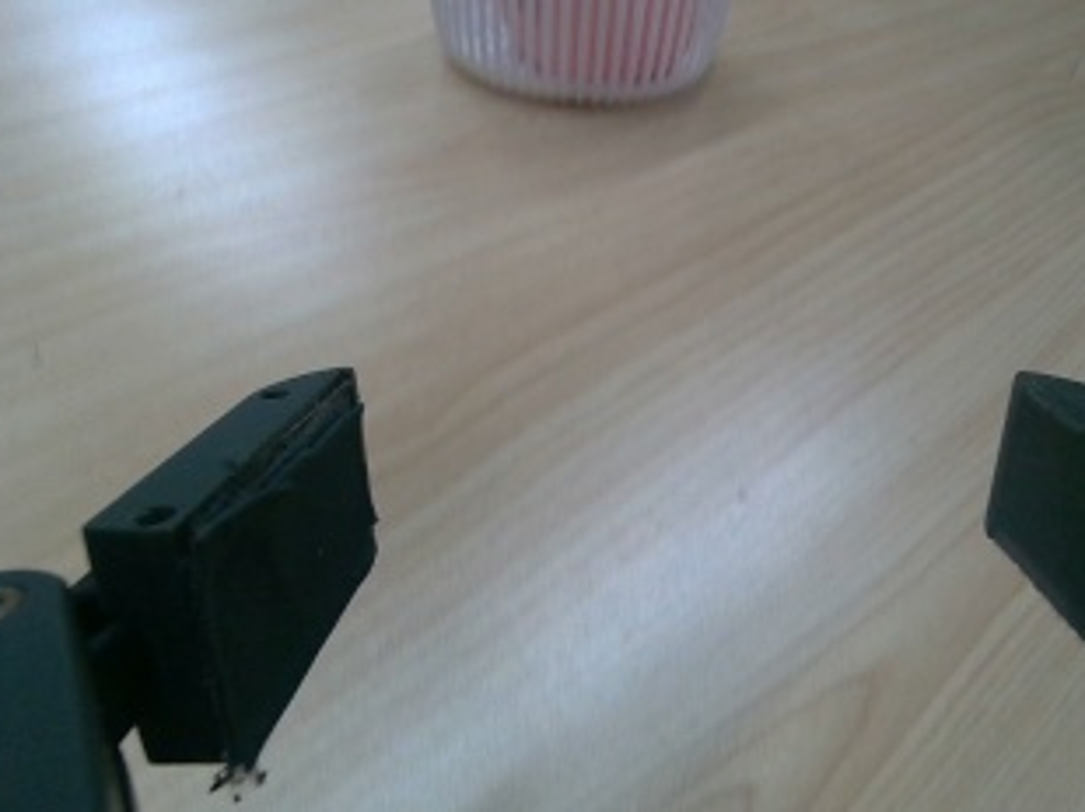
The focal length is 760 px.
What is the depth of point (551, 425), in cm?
21.3
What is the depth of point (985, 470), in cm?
21.5
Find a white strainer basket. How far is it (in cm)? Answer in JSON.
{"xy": [575, 50], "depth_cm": 29.1}
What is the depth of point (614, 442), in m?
0.21
